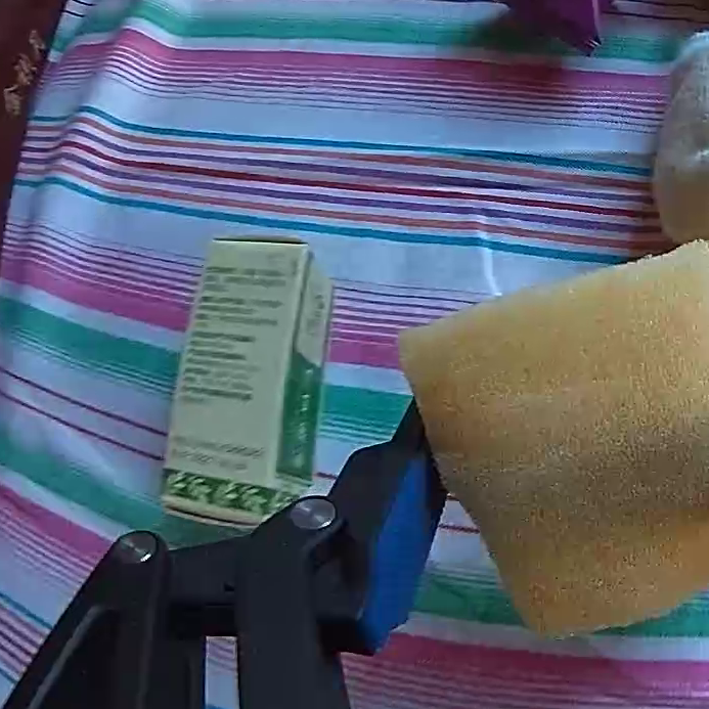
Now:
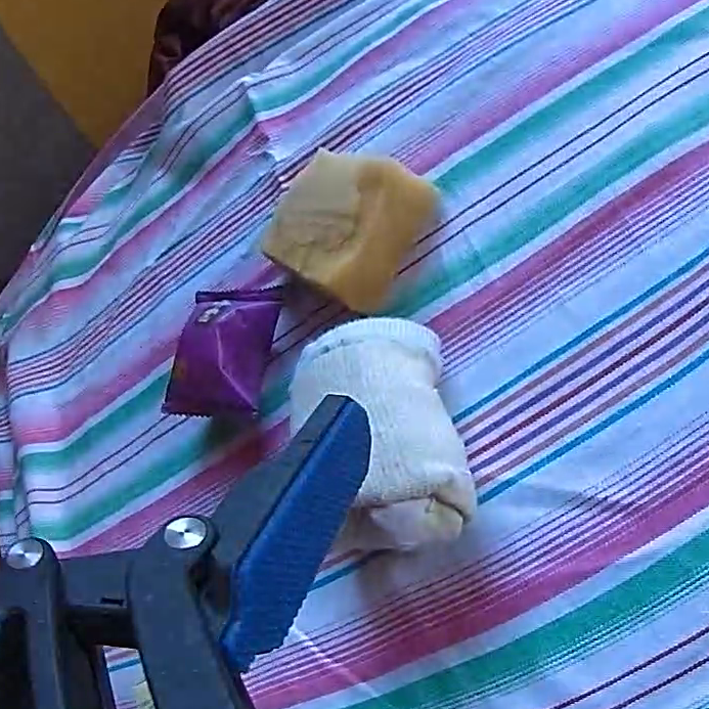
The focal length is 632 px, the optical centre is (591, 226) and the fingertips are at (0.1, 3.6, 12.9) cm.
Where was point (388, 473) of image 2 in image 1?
out of view
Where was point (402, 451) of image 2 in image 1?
out of view
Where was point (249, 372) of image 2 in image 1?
[599, 6]
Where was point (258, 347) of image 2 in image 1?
out of view
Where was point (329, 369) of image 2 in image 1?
out of view
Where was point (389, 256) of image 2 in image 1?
out of view
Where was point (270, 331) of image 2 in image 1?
out of view
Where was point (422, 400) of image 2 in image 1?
out of view
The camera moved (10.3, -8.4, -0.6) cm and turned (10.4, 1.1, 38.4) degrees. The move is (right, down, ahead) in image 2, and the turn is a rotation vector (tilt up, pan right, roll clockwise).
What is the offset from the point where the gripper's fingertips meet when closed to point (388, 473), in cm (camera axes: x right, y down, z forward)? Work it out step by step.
In image 1: out of view, so can't triangulate
Depth by eye ≈ 15.9 cm
Right of the camera ≈ -5.6 cm
Down from the camera ≈ 6.8 cm
From the fingertips = (right, down, depth) - fingertips = (-5.6, 6.8, 15.9) - (0.1, 3.6, 12.9) = (-5.7, 3.2, 3.0) cm
Would the fingertips close on that exact spot? no
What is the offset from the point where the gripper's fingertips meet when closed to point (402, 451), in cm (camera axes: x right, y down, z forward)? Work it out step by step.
In image 1: out of view, so can't triangulate
Depth by eye ≈ 16.3 cm
Right of the camera ≈ -5.3 cm
Down from the camera ≈ 6.3 cm
From the fingertips = (right, down, depth) - fingertips = (-5.3, 6.3, 16.3) - (0.1, 3.6, 12.9) = (-5.4, 2.7, 3.4) cm
Would the fingertips close on that exact spot? no
